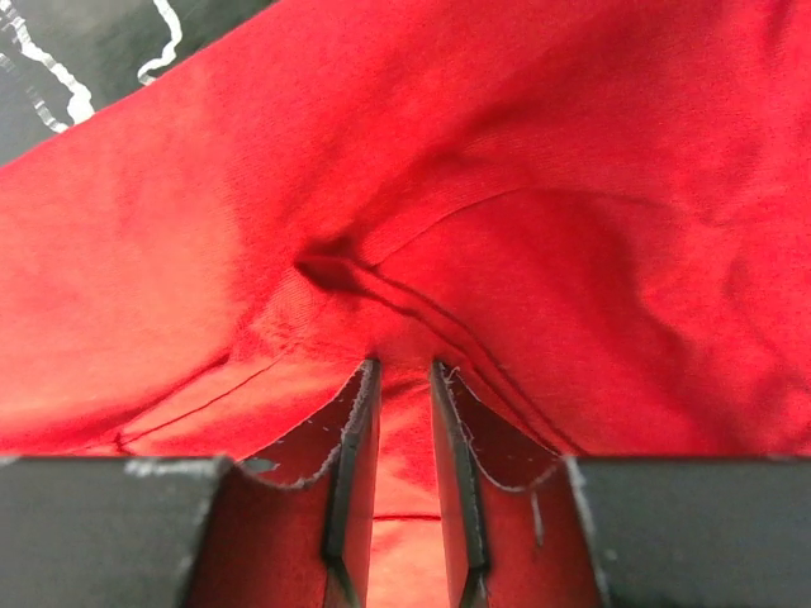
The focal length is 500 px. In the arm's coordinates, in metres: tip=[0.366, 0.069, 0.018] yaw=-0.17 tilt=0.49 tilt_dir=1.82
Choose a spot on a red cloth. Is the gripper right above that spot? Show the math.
Red cloth: at (548, 195)
Where the gripper would land: (404, 373)
Offset right in the image ≈ 0.036 m
Offset up in the image ≈ 0.054 m
Image right, in the arm's axes = (cos(yaw), sin(yaw)) = (cos(-0.17), sin(-0.17)) = (0.986, -0.169)
Image up, in the arm's axes = (-sin(yaw), cos(yaw)) = (0.169, 0.986)
Move = offset right × image right + offset up × image up = 0.036 × (0.986, -0.169) + 0.054 × (0.169, 0.986) = (0.045, 0.047) m
Goal = tip + move = (0.366, 0.069) + (0.045, 0.047) = (0.411, 0.116) m
Distance to move = √(0.045² + 0.047²) = 0.065 m
Lined up (within 0.02 m)? 0.065 ≥ 0.02, so no
